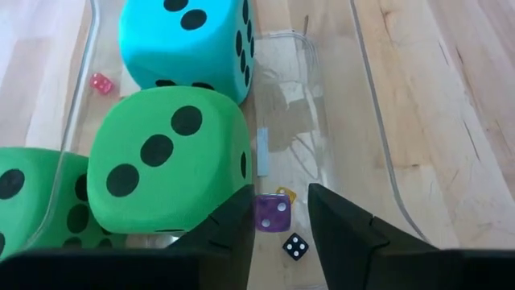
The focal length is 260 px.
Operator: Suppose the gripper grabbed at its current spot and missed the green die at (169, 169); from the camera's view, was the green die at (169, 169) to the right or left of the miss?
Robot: left
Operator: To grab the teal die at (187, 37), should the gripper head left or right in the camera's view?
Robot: left
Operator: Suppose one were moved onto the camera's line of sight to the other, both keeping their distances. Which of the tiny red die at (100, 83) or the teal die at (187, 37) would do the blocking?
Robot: the teal die
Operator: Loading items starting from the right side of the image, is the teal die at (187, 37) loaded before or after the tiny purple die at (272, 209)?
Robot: after
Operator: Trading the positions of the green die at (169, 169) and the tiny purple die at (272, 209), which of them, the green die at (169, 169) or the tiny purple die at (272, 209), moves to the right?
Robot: the green die
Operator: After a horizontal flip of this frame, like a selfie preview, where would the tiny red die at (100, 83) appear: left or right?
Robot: right
